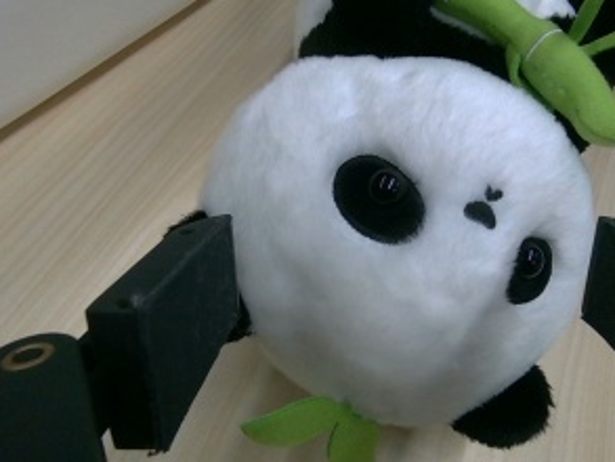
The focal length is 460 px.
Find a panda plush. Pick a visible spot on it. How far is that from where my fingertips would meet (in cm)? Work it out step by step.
Where the fingertips would meet: at (410, 240), depth ≈ 11.4 cm
Panda plush: at (397, 181), depth ≈ 12.3 cm
Forward = object depth - fingertip depth = 12.3 - 11.4 = 0.9 cm
Right of the fingertips ≈ -0.3 cm
Down from the fingertips ≈ -1.5 cm
Distance = √(forward² + right² + down²) = √(0.9² + (-0.3)² + (-1.5)²) = 1.8 cm
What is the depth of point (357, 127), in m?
0.13
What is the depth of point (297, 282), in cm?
12.3
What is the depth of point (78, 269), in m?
0.20
